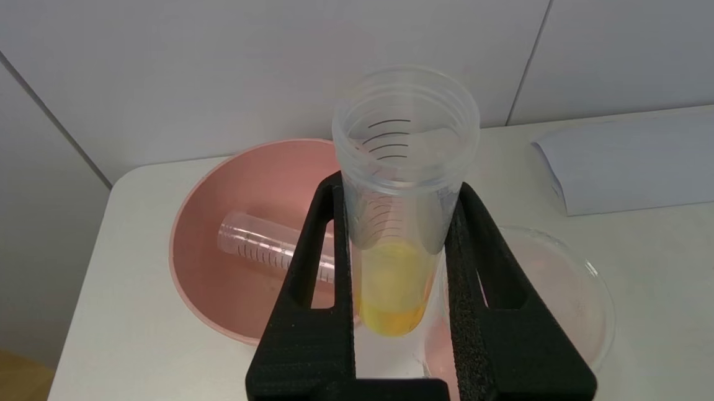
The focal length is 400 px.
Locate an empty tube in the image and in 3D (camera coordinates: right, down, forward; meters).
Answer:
(269, 247), at (-0.060, 0.032, 0.274)

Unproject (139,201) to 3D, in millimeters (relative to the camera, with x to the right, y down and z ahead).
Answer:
(-195, 1, 359)

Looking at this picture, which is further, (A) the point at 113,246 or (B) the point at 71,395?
(A) the point at 113,246

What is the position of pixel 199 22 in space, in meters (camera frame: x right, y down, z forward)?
(-0.110, -0.125, 0.278)

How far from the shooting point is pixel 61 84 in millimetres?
300

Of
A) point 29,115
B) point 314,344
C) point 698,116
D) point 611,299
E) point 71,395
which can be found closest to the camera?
point 314,344

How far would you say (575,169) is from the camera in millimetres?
357

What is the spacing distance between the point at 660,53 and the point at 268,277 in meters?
0.39

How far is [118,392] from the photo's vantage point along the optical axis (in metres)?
0.27

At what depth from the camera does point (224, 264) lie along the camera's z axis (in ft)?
0.94

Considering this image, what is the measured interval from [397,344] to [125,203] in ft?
0.88

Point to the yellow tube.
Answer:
(399, 227)

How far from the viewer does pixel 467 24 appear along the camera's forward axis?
1.014 feet

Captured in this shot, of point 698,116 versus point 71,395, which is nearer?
point 71,395

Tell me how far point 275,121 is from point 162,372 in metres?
0.22

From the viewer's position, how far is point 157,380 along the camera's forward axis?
0.892 ft

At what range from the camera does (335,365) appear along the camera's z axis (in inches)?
2.71

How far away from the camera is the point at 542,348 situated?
0.228 feet

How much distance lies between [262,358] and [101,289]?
11.95 inches
